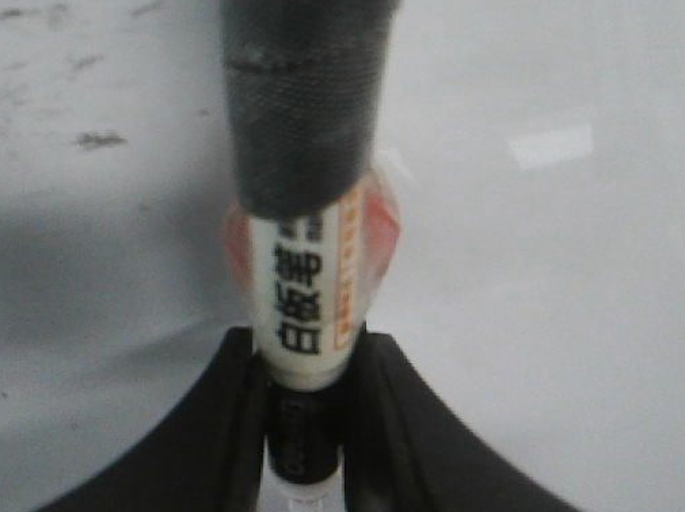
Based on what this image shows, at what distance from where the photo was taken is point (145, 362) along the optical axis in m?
0.146

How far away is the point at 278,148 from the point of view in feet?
0.264

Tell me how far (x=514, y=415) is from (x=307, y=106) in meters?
0.129

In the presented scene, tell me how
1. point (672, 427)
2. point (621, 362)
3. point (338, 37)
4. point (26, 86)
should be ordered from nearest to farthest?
point (338, 37), point (26, 86), point (621, 362), point (672, 427)

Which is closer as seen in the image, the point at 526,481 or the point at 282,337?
the point at 526,481

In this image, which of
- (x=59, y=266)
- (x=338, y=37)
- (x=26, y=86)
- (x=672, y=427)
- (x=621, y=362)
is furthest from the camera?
(x=672, y=427)

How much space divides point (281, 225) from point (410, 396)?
0.031 meters

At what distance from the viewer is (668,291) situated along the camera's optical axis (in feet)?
0.499

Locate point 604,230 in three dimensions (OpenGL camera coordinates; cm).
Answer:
(5.3, 0.5, -13.7)

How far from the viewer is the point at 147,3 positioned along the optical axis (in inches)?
3.68

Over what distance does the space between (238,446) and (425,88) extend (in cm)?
6.3

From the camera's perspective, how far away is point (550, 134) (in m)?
0.119

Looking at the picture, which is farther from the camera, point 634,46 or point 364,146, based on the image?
point 634,46

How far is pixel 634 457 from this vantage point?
0.203m

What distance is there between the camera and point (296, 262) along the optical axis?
0.090m

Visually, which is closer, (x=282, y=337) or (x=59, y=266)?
(x=282, y=337)

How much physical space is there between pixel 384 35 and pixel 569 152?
0.057 metres

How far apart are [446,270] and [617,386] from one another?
0.068m

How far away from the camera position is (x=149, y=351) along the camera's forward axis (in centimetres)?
14.4

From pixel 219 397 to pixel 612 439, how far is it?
141 millimetres

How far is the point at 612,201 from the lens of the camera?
13.2 centimetres

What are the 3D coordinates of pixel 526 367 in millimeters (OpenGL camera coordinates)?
(45, -27, -166)

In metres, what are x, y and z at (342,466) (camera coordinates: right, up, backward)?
(0.000, -0.037, -0.118)
